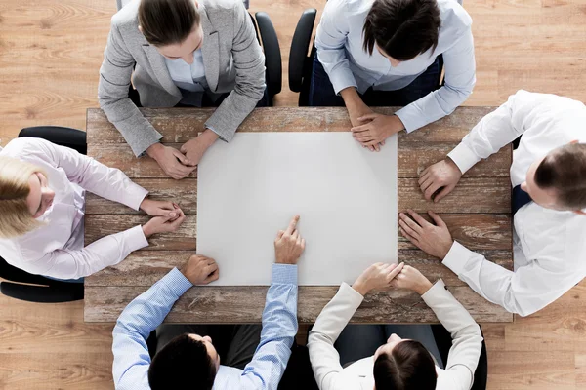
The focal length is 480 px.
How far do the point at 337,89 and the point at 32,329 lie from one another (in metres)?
1.73

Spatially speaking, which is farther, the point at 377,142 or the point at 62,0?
the point at 62,0

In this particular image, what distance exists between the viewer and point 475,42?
227cm

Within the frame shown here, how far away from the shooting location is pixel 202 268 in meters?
1.46

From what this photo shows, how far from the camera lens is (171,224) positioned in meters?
1.51

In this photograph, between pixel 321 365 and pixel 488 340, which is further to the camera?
pixel 488 340

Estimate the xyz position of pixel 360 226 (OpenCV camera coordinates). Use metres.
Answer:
(0.21, 0.10, 1.51)

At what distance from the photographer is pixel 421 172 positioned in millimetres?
1536

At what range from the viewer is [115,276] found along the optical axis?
1514 mm

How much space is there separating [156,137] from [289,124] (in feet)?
1.40

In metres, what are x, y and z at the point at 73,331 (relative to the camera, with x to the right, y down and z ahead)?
(-0.99, 0.62, 2.18)

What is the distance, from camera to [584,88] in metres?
2.25

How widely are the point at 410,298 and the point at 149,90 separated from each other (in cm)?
112

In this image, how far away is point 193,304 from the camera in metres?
1.50

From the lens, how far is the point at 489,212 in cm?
152

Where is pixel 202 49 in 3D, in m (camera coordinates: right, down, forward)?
(-0.27, -0.44, 1.46)

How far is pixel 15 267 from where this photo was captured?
1.61 meters

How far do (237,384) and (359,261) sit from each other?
521mm

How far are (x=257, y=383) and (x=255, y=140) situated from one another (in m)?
0.75

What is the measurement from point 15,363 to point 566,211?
7.50 feet

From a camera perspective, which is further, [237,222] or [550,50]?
[550,50]
